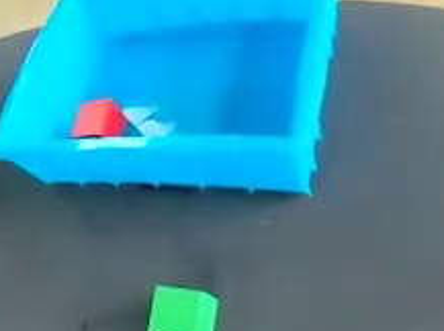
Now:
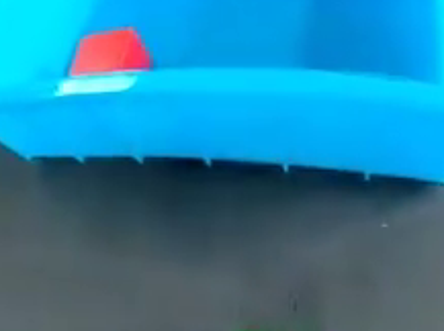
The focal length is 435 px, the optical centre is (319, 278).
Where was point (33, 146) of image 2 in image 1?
[51, 175]
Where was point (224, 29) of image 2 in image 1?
[174, 92]
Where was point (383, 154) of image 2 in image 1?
[249, 175]
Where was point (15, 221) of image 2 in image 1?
[41, 223]
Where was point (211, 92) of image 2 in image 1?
[137, 149]
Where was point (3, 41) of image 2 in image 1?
[30, 107]
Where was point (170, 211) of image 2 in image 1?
[135, 216]
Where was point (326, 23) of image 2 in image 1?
[239, 84]
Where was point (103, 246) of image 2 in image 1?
[95, 238]
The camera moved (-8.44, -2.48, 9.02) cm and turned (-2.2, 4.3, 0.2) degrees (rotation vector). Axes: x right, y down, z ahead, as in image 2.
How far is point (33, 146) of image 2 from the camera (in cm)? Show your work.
Match in image 1: (51, 175)
Lens distortion: too large to triangulate
Estimated depth: about 16.7 cm
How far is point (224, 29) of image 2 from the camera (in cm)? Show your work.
Match in image 1: (174, 92)
Lens distortion: too large to triangulate
Estimated depth: about 19.5 cm
